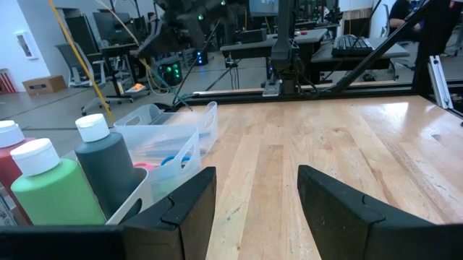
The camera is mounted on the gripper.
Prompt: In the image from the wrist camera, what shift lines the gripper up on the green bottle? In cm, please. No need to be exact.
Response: left: 16, down: 6

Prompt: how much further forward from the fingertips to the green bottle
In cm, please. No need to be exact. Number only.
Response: 7

